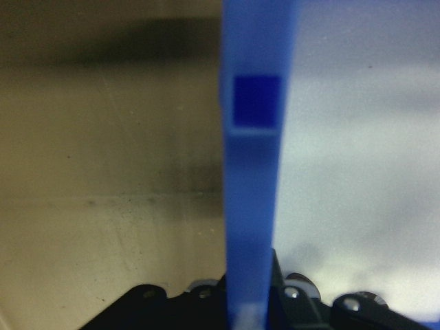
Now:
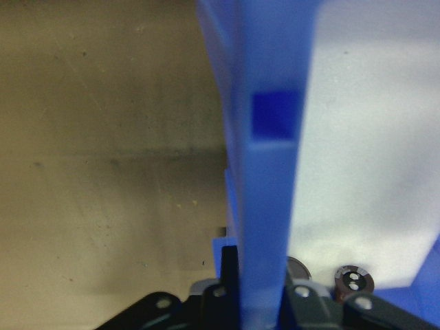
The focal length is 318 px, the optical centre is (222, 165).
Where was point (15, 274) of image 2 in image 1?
[56, 296]
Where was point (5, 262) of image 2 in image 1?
[48, 286]
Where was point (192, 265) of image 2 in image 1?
hidden
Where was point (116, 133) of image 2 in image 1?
[155, 178]
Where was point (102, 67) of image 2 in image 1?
[150, 131]
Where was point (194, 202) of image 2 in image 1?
[212, 230]
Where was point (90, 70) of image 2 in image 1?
[141, 133]
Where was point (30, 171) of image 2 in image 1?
[84, 208]
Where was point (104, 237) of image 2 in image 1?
[136, 261]
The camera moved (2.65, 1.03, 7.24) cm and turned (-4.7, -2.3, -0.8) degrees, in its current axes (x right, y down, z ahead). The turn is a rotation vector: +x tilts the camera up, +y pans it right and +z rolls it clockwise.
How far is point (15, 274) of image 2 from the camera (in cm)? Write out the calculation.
Same point in image 1: (56, 296)
Lens distortion: small
Without the rotation = (56, 296) rotated by (4.7, 2.3, 0.8) degrees = (75, 262)
Shift in x = 75 - 15 = 60 px
Pixels from centre = 75 - 222 = -147 px
Depth = (focal length * move right - pixels from centre * move ahead) / shift = (318 * 2.65 - (-147) * 7.24) / 60 = (842.7 - (-1064.28)) / 60 = 1906.98 / 60 = 31.8 cm
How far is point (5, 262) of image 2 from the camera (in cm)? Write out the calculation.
Same point in image 1: (48, 286)
Lens distortion: small
Without the rotation = (48, 286) rotated by (4.7, 2.3, 0.8) degrees = (67, 253)
Shift in x = 67 - 5 = 62 px
Pixels from centre = 67 - 222 = -155 px
Depth = (focal length * move right - pixels from centre * move ahead) / shift = (318 * 2.65 - (-155) * 7.24) / 62 = (842.7 - (-1122.2)) / 62 = 1964.9 / 62 = 31.7 cm
